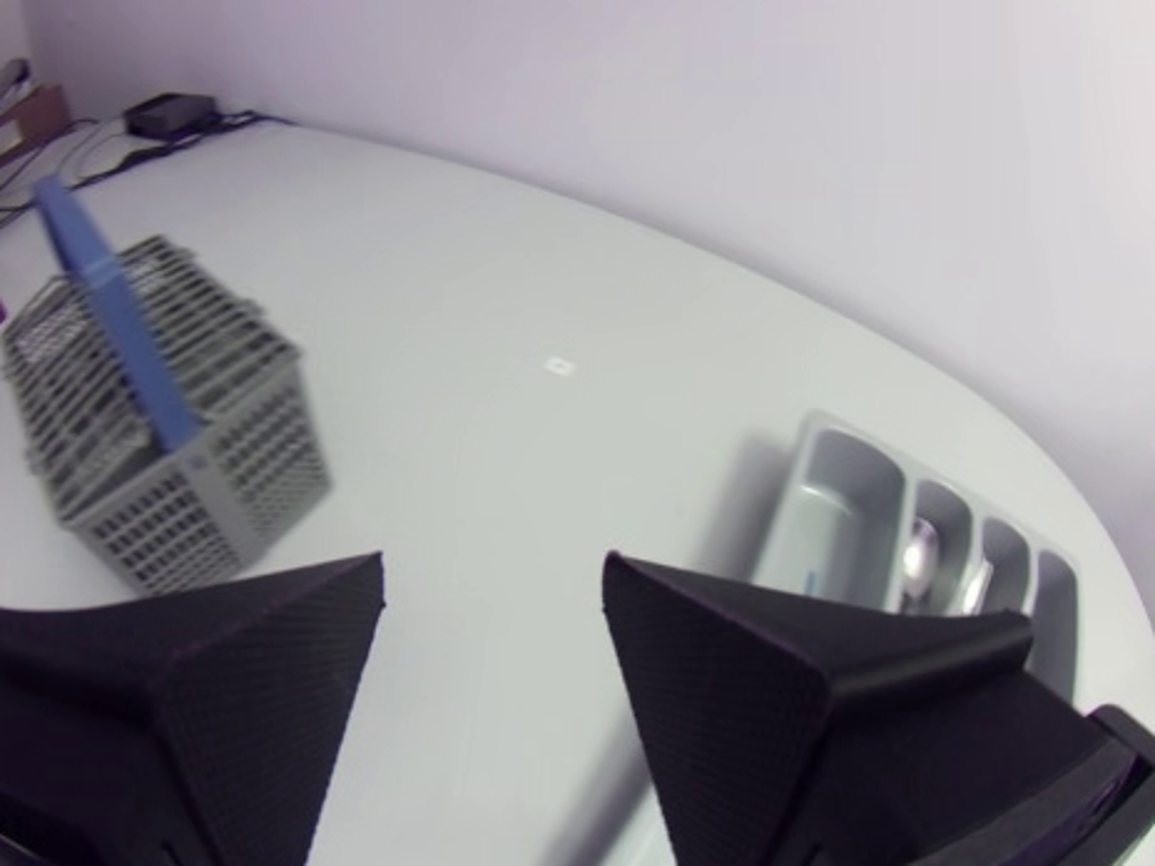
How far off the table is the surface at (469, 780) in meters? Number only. 0.000
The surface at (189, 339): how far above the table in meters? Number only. 0.120
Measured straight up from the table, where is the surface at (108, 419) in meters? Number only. 0.123
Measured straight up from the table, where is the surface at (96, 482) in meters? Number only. 0.121
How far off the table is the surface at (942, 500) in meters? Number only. 0.050
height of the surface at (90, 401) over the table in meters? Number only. 0.124
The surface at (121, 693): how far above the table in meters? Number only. 0.253
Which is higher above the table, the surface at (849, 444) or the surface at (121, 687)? surface at (121, 687)
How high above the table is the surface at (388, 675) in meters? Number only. 0.000
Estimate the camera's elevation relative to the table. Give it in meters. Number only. 0.302
